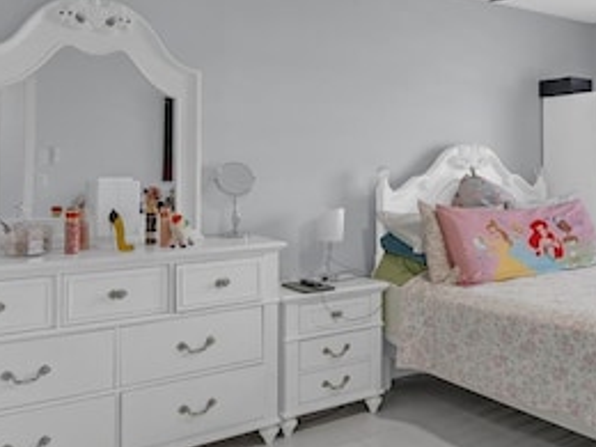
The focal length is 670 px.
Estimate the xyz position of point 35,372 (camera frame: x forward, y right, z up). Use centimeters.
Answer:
(287, -97, -55)

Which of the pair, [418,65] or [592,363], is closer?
[592,363]

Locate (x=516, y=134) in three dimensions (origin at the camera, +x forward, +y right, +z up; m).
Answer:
(4.63, 1.60, 0.64)

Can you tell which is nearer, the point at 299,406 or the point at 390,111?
the point at 299,406

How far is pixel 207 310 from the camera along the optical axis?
315 cm

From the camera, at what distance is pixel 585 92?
4441 millimetres

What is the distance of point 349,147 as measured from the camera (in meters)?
3.95

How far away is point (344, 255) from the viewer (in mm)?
3994

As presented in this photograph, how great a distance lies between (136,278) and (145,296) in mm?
88

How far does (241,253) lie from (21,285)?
0.87 meters

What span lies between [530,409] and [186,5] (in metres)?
2.55

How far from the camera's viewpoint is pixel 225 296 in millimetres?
3186

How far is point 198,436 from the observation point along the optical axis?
3159mm

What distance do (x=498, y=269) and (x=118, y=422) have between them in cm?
186

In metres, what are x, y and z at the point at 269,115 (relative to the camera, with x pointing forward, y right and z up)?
(3.69, -0.14, 0.59)

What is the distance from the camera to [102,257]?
116 inches

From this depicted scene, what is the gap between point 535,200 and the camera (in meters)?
4.49

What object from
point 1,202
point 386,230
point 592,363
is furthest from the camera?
point 386,230

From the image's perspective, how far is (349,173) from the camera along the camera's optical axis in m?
3.96

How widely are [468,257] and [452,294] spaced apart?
0.22 meters

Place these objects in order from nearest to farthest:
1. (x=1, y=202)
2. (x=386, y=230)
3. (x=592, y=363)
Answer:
1. (x=592, y=363)
2. (x=1, y=202)
3. (x=386, y=230)

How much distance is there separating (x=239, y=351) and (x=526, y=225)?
165 cm
